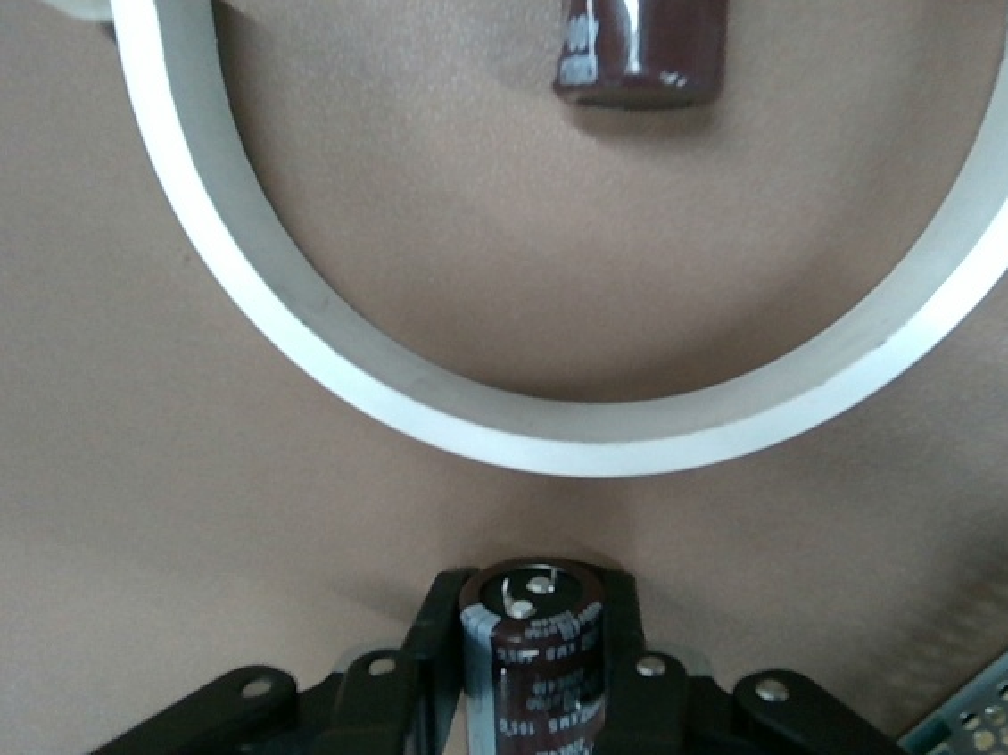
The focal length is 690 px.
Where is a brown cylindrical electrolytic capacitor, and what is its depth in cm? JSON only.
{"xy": [644, 2], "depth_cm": 10.7}
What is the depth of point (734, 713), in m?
0.111
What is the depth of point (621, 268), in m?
0.141
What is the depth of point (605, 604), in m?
0.145
